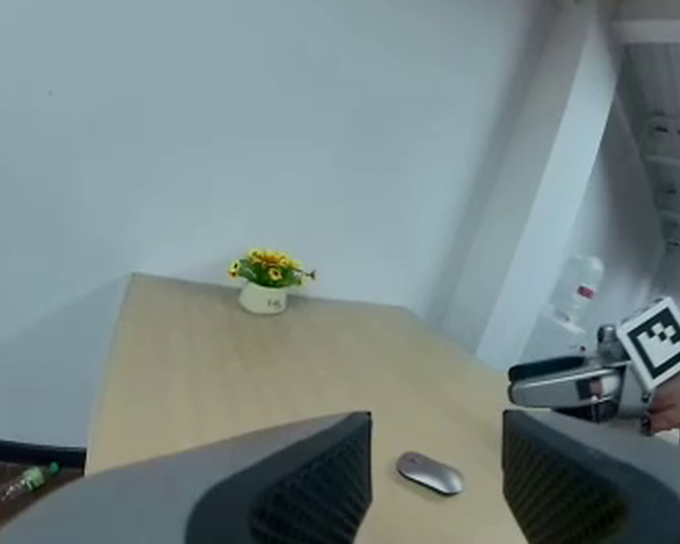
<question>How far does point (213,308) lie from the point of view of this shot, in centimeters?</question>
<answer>82.4</answer>
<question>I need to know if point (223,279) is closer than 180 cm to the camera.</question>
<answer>yep</answer>
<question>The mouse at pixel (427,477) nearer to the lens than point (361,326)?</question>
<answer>yep</answer>
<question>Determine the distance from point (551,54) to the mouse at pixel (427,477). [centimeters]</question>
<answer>176.0</answer>
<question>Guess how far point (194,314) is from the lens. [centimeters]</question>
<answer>76.9</answer>
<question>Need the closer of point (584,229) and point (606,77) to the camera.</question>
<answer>point (606,77)</answer>
